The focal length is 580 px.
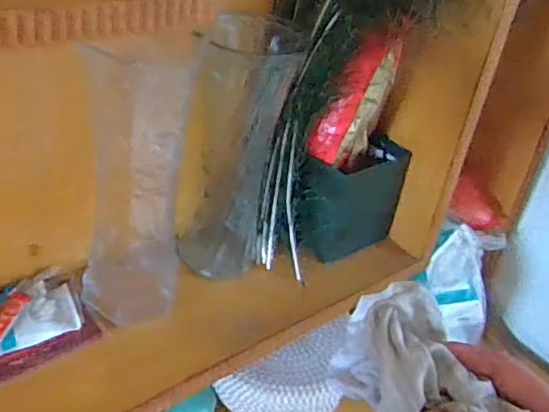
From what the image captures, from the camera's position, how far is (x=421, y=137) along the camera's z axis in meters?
0.693

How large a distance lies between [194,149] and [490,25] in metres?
0.330

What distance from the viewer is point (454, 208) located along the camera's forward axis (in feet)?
2.686

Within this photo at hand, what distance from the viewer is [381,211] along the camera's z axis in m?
0.754

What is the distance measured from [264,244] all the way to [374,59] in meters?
0.249

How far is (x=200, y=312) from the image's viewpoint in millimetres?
633

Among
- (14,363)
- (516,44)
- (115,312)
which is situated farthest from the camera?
(516,44)

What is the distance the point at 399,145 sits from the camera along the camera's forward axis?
2.379ft

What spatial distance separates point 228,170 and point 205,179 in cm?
2.7

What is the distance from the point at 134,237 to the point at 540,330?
748mm

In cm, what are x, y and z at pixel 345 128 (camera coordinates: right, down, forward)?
(7.6, -8.9, 65.2)

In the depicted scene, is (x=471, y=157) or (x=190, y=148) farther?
(x=471, y=157)

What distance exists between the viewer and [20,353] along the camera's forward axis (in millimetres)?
545

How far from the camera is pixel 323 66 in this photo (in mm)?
623

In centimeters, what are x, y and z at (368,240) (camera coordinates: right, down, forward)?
(11.3, 3.6, 75.7)

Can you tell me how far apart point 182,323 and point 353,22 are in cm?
35.5

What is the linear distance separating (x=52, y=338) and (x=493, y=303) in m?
0.725

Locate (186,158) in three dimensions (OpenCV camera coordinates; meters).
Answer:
(-0.097, -0.053, 0.622)

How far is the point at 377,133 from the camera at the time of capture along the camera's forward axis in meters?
0.752

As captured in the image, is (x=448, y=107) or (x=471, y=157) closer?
(x=448, y=107)

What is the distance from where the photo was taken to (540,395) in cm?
34.0

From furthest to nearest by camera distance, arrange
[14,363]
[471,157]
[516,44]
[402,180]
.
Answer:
[471,157], [516,44], [402,180], [14,363]
